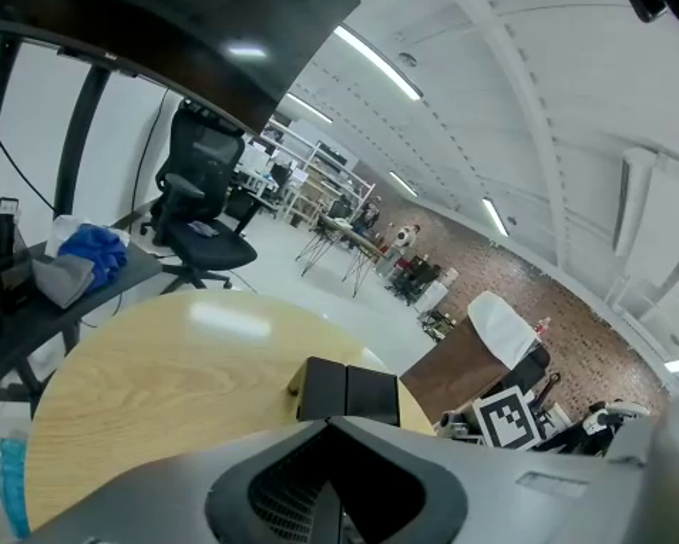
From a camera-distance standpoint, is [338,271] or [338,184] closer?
[338,271]

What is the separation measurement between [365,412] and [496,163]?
3642 millimetres

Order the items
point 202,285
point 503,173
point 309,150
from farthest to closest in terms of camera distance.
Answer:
1. point 309,150
2. point 503,173
3. point 202,285

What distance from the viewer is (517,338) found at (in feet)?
2.828

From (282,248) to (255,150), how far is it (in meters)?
1.214

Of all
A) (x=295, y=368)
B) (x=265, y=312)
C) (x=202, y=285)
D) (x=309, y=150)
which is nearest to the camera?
(x=295, y=368)

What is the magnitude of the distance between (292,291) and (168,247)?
3.983 ft

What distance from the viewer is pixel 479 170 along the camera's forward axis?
10.044 ft

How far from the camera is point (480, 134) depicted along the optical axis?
230.5 centimetres

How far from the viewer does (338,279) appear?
2.946 meters

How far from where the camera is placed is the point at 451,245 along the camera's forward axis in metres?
4.492

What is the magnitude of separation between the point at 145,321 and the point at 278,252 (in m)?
2.412

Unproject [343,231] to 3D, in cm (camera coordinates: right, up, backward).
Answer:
(4.8, 44.1, -232.6)

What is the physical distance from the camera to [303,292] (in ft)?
6.763

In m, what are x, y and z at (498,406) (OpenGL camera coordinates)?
(0.152, -0.118, -0.151)

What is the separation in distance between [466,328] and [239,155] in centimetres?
164.6

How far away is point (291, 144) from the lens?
446.5cm

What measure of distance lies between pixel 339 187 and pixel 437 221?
2400 mm

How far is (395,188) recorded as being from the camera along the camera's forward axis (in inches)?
220.85

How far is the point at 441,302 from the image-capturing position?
13.706 ft

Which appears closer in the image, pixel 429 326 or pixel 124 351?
pixel 124 351

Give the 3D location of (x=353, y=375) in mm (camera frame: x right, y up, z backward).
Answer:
(17, -111, -215)

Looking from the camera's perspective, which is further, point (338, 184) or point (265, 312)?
point (338, 184)
